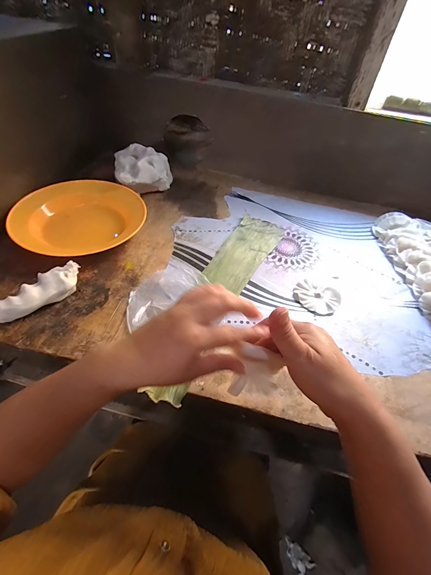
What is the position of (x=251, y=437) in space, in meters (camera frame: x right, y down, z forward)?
(0.074, 0.306, 0.560)

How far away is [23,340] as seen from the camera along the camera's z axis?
353 mm

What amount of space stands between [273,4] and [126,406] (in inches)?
36.07

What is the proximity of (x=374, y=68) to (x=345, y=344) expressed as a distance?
21.79 inches

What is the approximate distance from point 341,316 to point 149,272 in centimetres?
31.4

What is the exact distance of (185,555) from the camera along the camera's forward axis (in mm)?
251

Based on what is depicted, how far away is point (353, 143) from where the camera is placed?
0.59m

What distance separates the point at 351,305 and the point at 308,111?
420 mm

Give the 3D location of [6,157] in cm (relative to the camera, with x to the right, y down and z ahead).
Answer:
(-34.2, -21.4, 45.1)

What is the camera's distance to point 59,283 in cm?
37.7

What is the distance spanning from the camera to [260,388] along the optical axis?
0.990ft

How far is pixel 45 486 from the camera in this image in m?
0.75

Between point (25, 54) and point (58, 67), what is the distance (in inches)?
2.65

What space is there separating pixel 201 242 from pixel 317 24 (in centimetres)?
55.0

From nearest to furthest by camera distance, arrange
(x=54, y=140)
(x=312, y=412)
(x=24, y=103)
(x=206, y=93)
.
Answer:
1. (x=312, y=412)
2. (x=24, y=103)
3. (x=54, y=140)
4. (x=206, y=93)

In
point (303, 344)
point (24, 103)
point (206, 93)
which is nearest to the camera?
point (303, 344)

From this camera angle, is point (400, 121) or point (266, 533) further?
point (400, 121)

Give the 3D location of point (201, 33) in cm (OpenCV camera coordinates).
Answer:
(-3.3, -61.1, 66.3)

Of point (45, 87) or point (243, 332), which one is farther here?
point (45, 87)

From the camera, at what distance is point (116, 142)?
0.64m

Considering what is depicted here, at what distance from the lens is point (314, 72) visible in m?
0.65

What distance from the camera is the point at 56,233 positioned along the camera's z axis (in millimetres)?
484

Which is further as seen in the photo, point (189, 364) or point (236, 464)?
point (236, 464)
